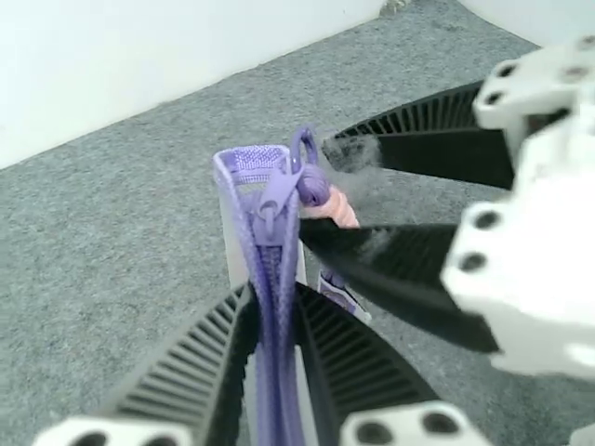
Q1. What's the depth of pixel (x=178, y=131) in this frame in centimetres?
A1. around 48.6 cm

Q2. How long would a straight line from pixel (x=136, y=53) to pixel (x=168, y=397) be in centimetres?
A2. around 46.3 cm

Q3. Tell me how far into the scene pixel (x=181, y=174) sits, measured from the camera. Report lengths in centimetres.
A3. around 44.3 cm

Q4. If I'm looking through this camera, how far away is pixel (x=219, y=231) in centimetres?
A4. around 39.6 cm

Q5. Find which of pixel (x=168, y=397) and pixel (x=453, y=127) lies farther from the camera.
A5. pixel (x=453, y=127)

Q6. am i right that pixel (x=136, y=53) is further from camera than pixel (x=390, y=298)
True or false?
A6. true

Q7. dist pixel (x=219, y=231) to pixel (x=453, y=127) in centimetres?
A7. around 29.2 cm

